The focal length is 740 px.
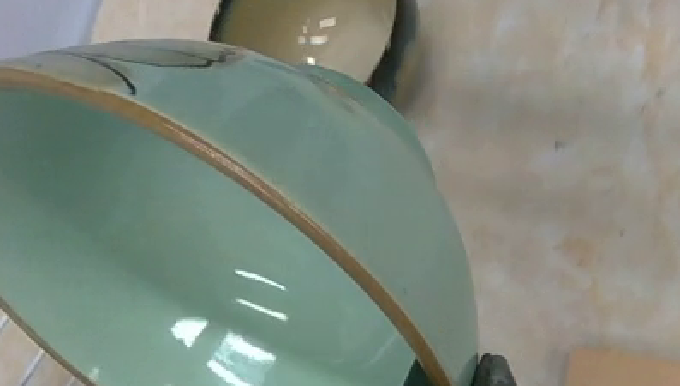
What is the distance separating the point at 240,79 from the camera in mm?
122

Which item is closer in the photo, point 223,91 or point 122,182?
point 223,91

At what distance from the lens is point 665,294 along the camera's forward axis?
327 mm

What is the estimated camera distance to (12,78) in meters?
0.116

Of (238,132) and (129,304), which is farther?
(129,304)

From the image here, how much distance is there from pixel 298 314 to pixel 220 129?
3.20 inches

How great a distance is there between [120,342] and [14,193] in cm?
4.3

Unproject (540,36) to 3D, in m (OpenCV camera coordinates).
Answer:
(0.110, -0.085, 0.404)

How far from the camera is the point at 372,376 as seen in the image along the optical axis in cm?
17.0

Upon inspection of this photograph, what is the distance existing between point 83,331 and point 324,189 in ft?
0.318

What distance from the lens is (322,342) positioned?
0.584 feet

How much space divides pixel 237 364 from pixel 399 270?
86 millimetres

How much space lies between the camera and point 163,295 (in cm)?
18.6

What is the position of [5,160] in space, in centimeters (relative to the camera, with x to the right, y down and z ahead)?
(-6.3, -0.6, 15.6)

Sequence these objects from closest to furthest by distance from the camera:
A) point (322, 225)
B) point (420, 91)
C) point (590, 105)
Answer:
point (322, 225) → point (590, 105) → point (420, 91)

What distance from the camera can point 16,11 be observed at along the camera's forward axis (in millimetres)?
609

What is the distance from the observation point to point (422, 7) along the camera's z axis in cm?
45.4

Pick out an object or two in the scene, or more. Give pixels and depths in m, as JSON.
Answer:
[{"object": "pale green bowl", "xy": [189, 253], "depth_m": 0.183}]
